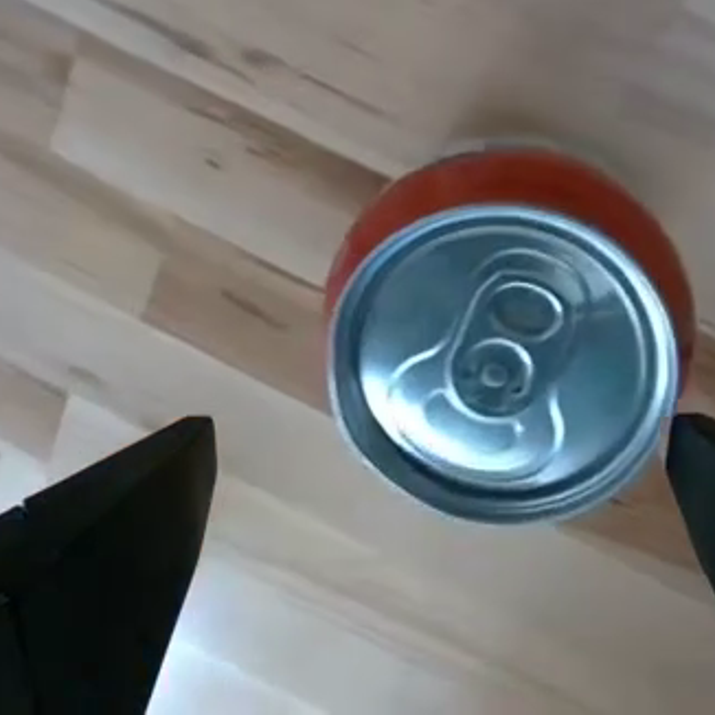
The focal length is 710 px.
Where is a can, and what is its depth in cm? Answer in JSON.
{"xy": [514, 319], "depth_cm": 11.2}
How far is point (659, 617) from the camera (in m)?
0.261
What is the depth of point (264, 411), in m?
0.265
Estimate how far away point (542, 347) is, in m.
0.112
